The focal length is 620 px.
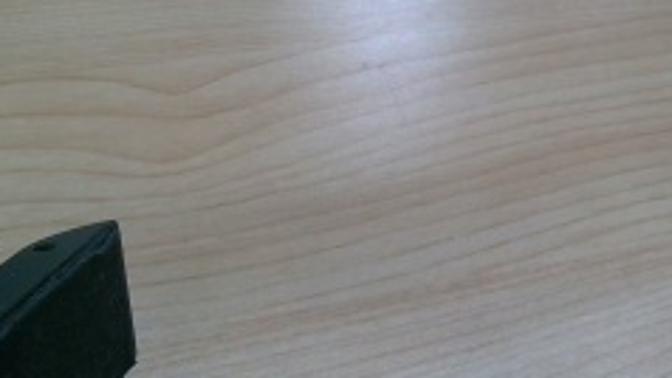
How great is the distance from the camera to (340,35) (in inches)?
7.29

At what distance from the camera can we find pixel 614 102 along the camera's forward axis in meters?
0.168

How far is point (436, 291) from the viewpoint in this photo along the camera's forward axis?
0.420 ft

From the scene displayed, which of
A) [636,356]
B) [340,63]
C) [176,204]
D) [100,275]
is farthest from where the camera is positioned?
[340,63]

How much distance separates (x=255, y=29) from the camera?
18.6 centimetres

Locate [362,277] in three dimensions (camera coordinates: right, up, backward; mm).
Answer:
(6, -19, -130)

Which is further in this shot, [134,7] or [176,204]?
[134,7]

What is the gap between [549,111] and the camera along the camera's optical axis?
165 millimetres

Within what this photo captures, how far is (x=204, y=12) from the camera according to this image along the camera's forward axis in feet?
0.628

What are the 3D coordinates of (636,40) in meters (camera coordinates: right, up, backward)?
(0.093, 0.046, -0.187)

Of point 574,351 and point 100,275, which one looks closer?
point 100,275

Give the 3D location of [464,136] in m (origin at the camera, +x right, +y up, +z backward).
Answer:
(0.033, 0.013, -0.158)

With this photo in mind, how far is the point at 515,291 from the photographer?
128 millimetres

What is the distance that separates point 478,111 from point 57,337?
4.84 inches

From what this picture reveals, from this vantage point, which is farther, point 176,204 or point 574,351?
point 176,204

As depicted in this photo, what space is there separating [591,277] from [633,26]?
101 millimetres

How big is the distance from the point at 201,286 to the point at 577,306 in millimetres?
79

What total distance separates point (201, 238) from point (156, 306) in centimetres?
1.8

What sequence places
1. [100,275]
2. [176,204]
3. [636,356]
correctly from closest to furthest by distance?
[100,275], [636,356], [176,204]

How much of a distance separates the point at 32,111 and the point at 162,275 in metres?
0.064

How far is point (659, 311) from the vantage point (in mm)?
125

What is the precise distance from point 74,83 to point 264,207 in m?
0.068

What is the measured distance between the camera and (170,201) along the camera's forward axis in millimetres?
143
